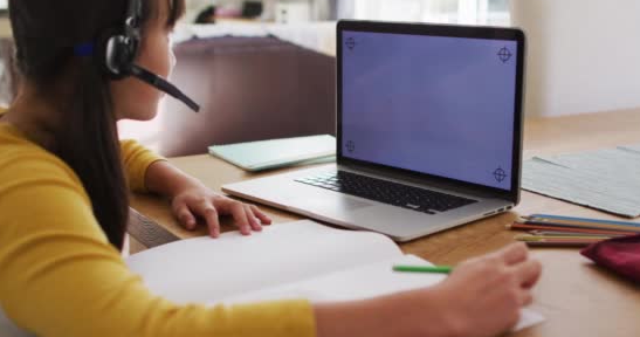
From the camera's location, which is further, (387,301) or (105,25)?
(105,25)

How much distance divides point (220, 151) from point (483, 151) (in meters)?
0.50

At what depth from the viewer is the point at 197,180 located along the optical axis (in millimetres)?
1118

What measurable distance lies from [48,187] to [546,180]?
73cm

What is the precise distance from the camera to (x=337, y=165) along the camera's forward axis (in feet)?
4.07

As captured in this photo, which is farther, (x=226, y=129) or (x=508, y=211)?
(x=226, y=129)

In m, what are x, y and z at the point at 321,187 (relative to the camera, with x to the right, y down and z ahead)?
(0.00, 0.03, 1.12)

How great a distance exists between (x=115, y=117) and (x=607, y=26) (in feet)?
4.50

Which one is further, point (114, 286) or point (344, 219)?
point (344, 219)

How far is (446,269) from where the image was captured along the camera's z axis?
2.47 feet

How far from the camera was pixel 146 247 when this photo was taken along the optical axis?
111 centimetres

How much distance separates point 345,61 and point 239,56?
1.39 metres

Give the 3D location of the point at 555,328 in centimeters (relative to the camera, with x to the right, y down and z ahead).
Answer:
(20, 14, 68)

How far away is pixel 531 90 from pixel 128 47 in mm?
1236

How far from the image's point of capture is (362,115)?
1.19 meters

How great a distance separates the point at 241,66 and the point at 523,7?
3.44 ft

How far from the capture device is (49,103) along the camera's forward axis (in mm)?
832

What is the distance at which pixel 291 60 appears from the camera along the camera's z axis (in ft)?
8.66

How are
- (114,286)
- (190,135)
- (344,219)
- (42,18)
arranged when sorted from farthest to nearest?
(190,135), (344,219), (42,18), (114,286)

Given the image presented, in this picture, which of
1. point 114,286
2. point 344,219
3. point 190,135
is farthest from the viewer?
point 190,135

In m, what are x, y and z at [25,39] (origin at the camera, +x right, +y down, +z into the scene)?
(-0.30, -0.13, 0.81)

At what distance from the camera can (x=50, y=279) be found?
24.6 inches

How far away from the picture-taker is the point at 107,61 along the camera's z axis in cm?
79
